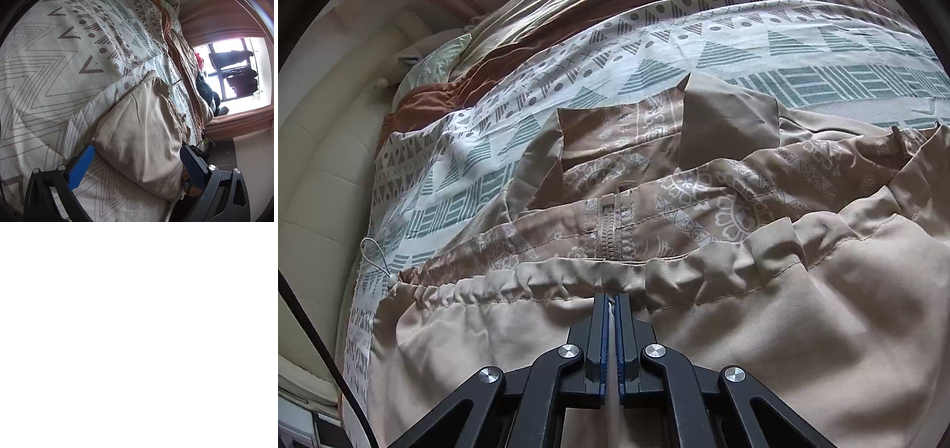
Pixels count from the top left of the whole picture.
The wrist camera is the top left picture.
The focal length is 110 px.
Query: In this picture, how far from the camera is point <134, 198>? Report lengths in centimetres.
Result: 15.6 cm
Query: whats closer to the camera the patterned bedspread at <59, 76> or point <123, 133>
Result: The patterned bedspread at <59, 76>
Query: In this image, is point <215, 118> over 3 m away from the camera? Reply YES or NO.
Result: NO
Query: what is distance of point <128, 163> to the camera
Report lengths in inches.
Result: 5.7 in
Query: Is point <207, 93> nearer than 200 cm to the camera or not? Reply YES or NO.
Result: YES
